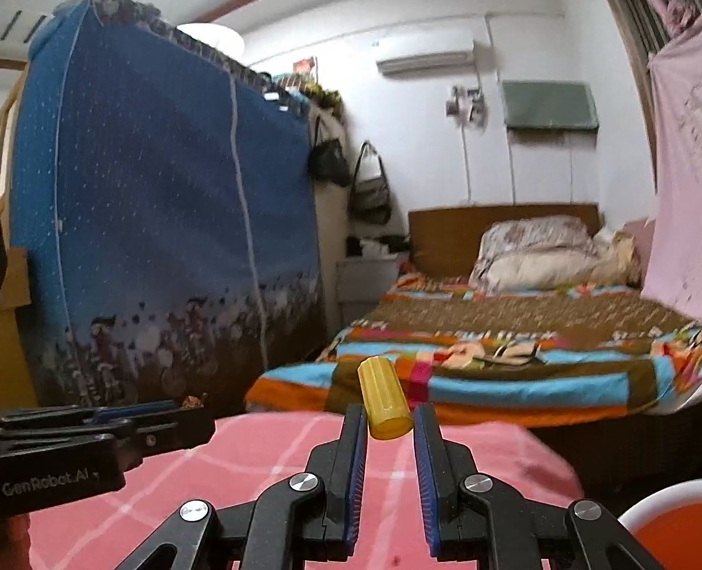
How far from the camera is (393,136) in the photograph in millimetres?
2625

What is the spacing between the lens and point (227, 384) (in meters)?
1.19

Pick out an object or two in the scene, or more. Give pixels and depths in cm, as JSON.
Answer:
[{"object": "blue wardrobe", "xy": [154, 234], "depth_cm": 94.9}, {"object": "small yellow ribbed cap", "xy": [383, 398], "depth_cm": 11.6}]

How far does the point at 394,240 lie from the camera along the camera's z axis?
257.5 cm

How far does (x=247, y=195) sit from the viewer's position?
55.16 inches

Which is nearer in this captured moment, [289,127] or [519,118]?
[289,127]

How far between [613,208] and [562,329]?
1602 mm

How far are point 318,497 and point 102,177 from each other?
102.6cm

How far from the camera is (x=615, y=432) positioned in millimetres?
500

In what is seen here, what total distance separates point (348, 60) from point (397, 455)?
10.380ft

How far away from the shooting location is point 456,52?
2234 millimetres

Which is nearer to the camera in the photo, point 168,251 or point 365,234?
point 168,251

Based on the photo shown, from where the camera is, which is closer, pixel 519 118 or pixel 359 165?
pixel 519 118

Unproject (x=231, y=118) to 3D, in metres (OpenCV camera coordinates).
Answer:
(-0.497, -0.688, 1.311)

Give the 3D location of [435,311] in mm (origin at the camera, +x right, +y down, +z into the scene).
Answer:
(364, 111, 1519)

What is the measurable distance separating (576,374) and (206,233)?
3.781ft

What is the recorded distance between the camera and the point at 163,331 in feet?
3.13

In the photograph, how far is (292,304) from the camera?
167.3 centimetres
